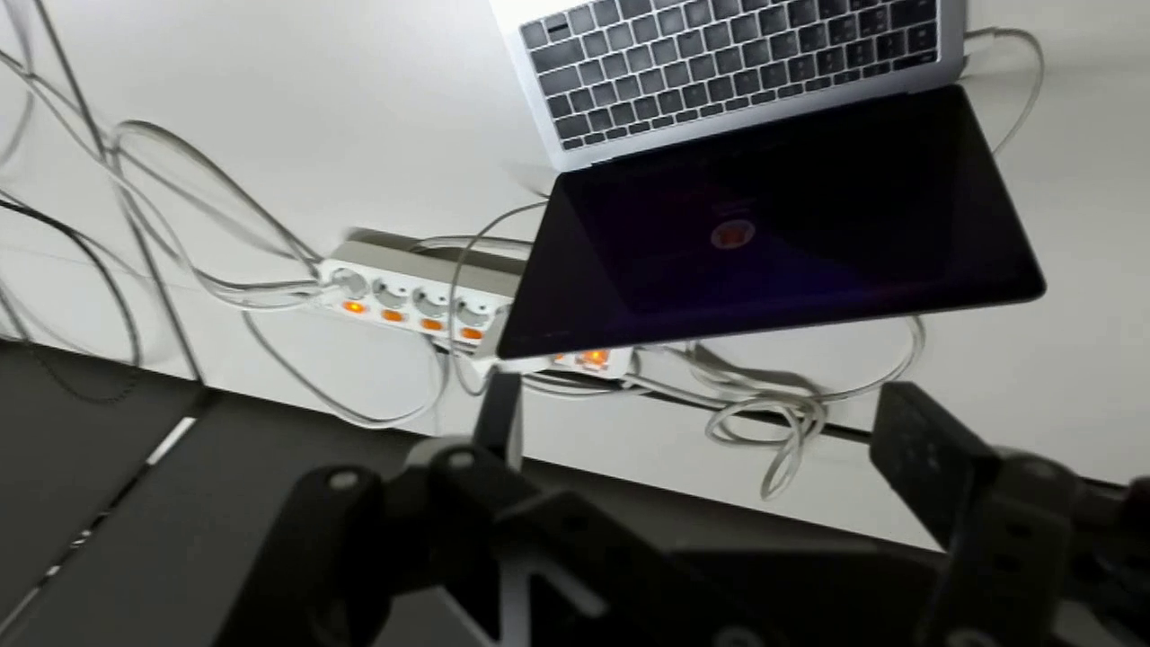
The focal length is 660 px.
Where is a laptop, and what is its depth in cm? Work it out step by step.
Pixel: (649, 73)
Endpoints: (521, 85), (946, 85)
Span in the image = 946 - 521 = 425 px
Real span ~ 30.7 cm
Depth = focal length * real span / span in the image = 660 * 30.7 / 425 = 47.7 cm
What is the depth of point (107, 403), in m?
0.915
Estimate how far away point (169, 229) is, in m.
0.720
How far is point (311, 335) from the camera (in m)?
0.785
